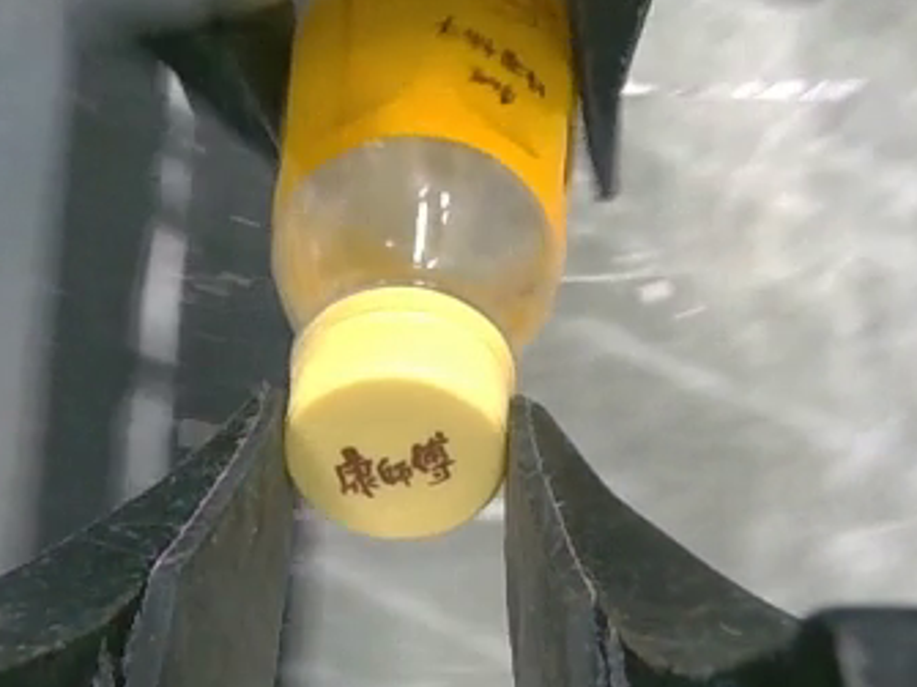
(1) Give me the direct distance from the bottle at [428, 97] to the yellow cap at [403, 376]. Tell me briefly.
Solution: The distance is about 5.3 cm.
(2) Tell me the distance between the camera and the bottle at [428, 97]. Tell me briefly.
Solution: Close to 16.8 cm.
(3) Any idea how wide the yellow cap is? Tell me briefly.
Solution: It measures about 2.8 cm.
